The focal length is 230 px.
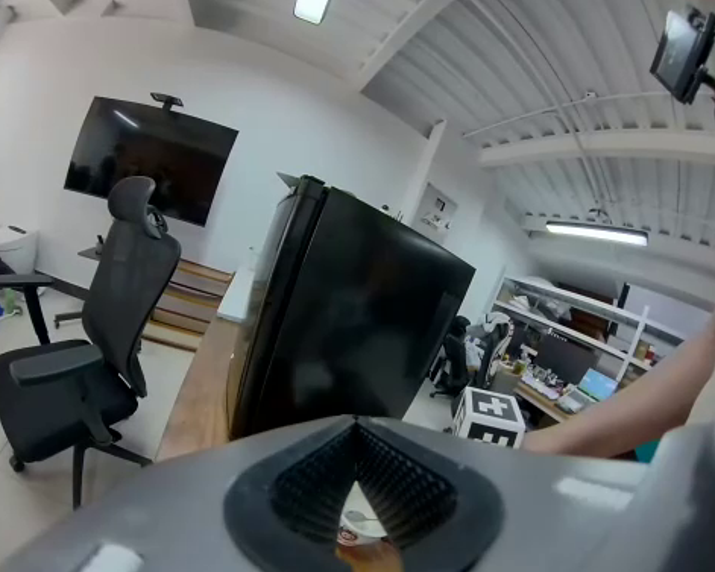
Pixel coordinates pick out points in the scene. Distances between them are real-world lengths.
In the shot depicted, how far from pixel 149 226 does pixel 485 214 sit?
3.222m

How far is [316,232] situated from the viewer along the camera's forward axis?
0.988 feet

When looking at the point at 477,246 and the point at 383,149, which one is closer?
the point at 383,149

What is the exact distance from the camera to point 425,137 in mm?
2204

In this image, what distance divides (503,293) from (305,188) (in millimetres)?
3605

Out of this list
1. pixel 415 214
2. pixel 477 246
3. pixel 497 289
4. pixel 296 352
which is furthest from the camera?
pixel 497 289

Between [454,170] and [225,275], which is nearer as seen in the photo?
[225,275]

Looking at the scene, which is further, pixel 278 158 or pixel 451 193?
pixel 451 193

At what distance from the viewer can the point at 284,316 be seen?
0.311m

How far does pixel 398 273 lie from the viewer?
373mm

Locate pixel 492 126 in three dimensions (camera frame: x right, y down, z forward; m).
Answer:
(1.292, -1.550, 1.814)

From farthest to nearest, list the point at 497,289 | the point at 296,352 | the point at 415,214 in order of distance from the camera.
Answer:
the point at 497,289 > the point at 415,214 > the point at 296,352

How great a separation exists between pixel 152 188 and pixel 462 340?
2.546m

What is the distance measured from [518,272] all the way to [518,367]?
2011 millimetres

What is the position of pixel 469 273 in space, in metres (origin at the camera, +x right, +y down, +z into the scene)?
(0.232, -0.028, 0.450)

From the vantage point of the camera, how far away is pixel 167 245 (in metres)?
0.589

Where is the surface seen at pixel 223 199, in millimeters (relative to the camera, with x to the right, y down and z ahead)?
(-1064, -717, 1642)

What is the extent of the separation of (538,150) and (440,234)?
4.060ft

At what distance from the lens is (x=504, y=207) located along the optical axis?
286.0 cm

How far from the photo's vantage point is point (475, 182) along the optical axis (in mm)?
2337

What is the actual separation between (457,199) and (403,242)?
2321 millimetres

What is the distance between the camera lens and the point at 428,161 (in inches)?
82.76

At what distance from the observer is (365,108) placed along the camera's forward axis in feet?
6.254
